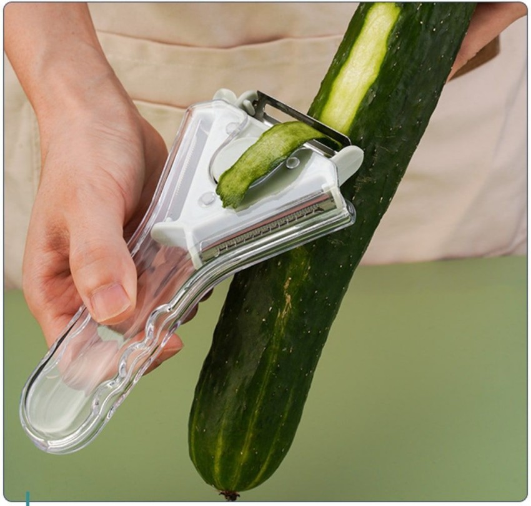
what is distance of the vegetable peeler seen at [189, 257] to the camera
Answer in inches. -> 19.8
what is distance of the surface at [395, 39] to the camera
Answer in inches. -> 21.0
what is distance of the surface at [400, 348] to the camera
Answer in inches. -> 28.2
